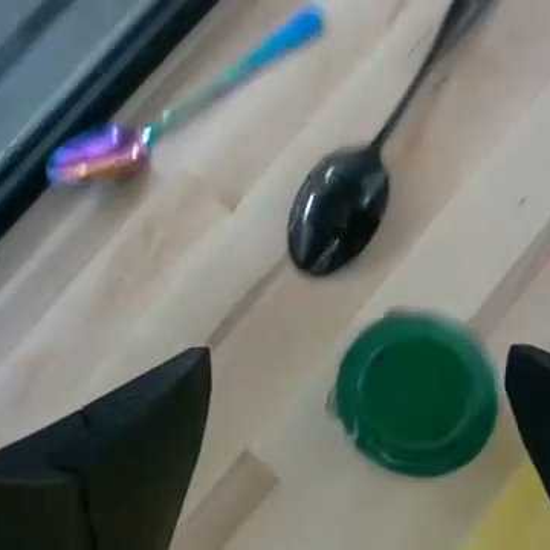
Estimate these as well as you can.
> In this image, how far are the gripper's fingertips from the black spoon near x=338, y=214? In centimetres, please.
It's 14.4 centimetres.
